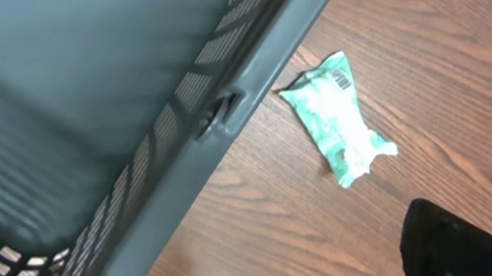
**Question:** How distant is the grey basket at pixel column 62, row 10 from the gripper fingertips in centimeters? Format: JSON
**Answer:** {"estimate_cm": 36.8}

**Question:** In the direction the gripper is pointing, how far off is the green packet at pixel column 322, row 97 in centimeters? Format: JSON
**Answer:** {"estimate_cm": 31.6}

**Question:** Side offset from my fingertips to the green packet at pixel column 322, row 97 in centimeters? Format: JSON Use signs: + is right.
**Answer:** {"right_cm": 14.7}

